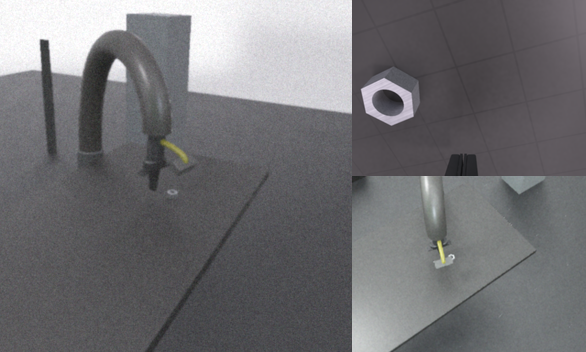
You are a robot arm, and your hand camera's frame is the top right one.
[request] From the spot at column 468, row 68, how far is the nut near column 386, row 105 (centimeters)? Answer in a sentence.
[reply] The real-world distance between the spot at column 468, row 68 and the nut near column 386, row 105 is approximately 5.1 centimeters.
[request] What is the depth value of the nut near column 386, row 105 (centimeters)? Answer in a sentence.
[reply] In camera coordinates, the nut near column 386, row 105 has a depth of 13.9 centimeters.
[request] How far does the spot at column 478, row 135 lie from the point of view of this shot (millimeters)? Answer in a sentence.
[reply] Measured from the camera, the spot at column 478, row 135 is 152 millimeters away.
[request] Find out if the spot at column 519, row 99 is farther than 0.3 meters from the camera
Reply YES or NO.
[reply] NO
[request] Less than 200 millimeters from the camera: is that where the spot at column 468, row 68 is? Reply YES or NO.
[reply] YES
